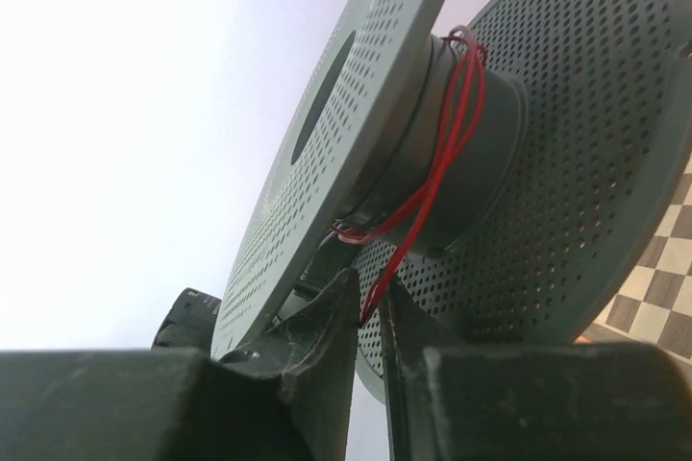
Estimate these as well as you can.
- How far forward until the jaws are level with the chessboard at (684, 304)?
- 3.1 inches or so.
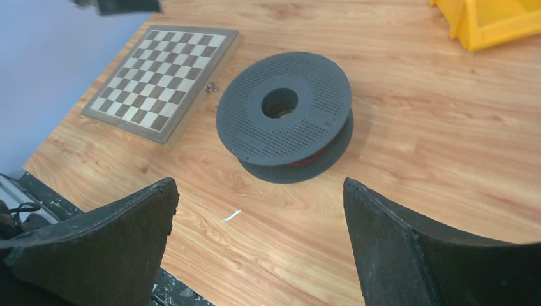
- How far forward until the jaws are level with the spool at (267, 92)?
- 9.7 inches or so.
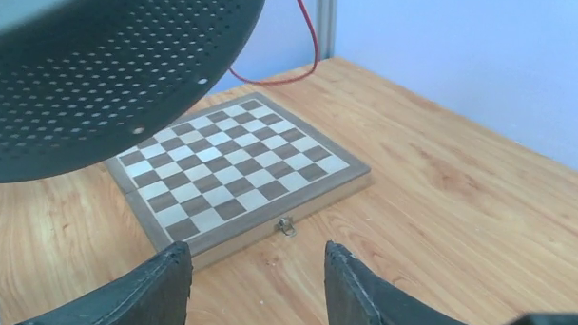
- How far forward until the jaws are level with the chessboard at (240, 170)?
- 11.8 inches or so.
